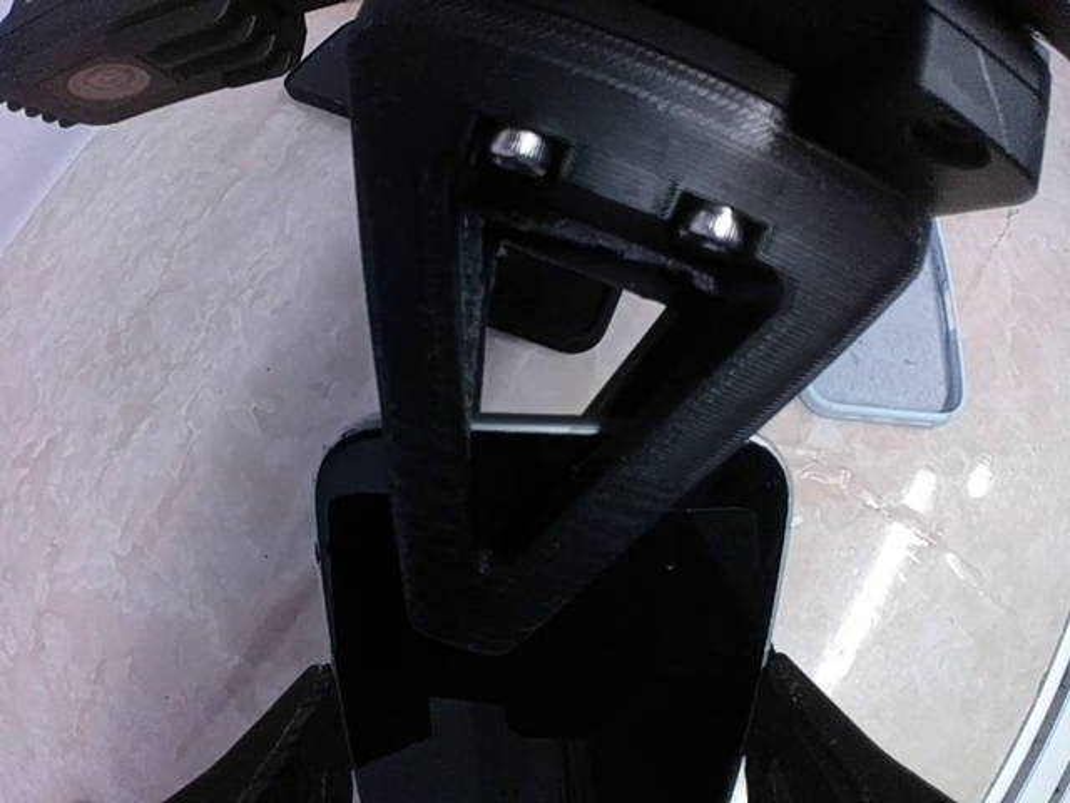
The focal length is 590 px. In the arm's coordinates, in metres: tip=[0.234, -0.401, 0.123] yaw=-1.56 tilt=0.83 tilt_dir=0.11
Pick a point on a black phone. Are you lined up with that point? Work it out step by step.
Black phone: pixel (669, 636)
Spot straight below the gripper: (544, 695)
Error right in the image ≈ 0.021 m
Error up in the image ≈ 0.010 m
Image right, in the arm's axes = (cos(yaw), sin(yaw)) = (cos(-1.56), sin(-1.56)) = (0.011, -1.000)
Image up, in the arm's axes = (-sin(yaw), cos(yaw)) = (1.000, 0.011)
Move = error right * image right + error up * image up = 0.021 * (0.011, -1.000) + 0.010 * (1.000, 0.011) = (0.010, -0.021) m
New position = tip + move = (0.234, -0.401) + (0.010, -0.021) = (0.244, -0.422) m
Distance to move = sqrt(0.010^2 + (-0.021)^2) = 0.023 m
Lined up (within 0.02 m)? 0.023 >= 0.02, so no
